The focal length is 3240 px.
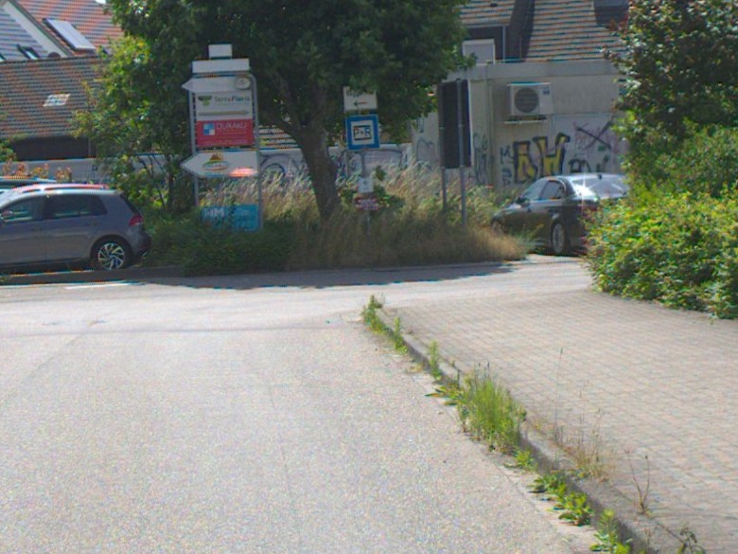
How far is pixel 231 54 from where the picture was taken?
183 feet

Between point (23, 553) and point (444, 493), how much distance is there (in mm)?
2903

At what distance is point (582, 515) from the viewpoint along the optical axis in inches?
585

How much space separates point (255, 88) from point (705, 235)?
79.3 ft

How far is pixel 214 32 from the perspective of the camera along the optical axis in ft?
183

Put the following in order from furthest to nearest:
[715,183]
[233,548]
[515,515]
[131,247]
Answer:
[131,247], [715,183], [515,515], [233,548]

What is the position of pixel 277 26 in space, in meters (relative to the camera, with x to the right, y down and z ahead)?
(-1.58, -4.30, 56.14)

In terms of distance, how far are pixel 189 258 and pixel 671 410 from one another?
35.9 metres

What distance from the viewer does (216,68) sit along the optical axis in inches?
2257

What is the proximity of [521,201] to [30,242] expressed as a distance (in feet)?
29.5

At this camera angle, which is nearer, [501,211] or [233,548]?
[233,548]

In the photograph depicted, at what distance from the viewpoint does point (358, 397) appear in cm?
2343

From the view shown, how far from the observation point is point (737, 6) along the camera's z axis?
37.5 m

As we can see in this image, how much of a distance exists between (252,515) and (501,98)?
49635mm

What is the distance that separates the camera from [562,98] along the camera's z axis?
207 feet

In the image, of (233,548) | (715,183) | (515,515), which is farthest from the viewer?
(715,183)

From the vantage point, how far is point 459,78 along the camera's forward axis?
5652cm

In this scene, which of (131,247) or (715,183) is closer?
(715,183)

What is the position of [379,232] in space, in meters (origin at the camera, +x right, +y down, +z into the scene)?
(0.19, -0.76, 55.79)

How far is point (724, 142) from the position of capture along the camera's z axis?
35479 millimetres

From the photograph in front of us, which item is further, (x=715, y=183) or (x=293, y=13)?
(x=293, y=13)

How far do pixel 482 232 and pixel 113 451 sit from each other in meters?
37.3

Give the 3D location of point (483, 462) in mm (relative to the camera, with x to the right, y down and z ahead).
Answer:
(626, 1009, 17802)
